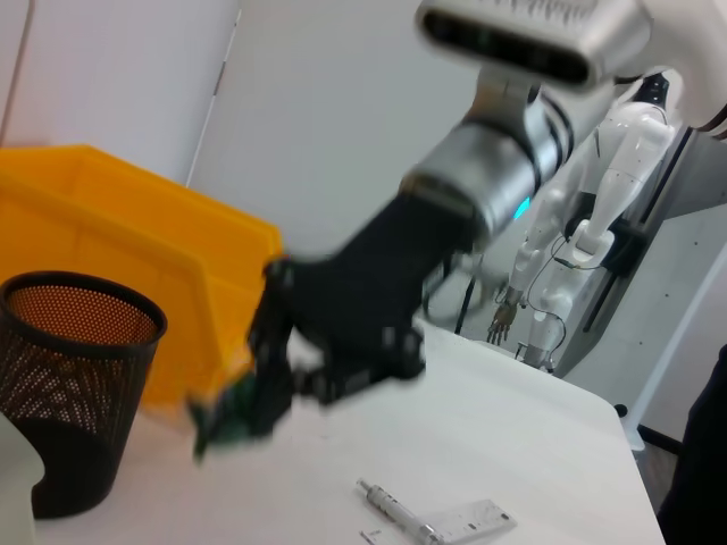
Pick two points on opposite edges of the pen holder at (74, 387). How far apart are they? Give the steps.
Physical size ≈ 12.8 cm
Opposite edges: (83, 274), (83, 511)
Size in pixels = 511 − 274 = 237 px
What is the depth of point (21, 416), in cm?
33.6
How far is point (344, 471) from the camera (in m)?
0.498
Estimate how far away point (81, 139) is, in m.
0.639
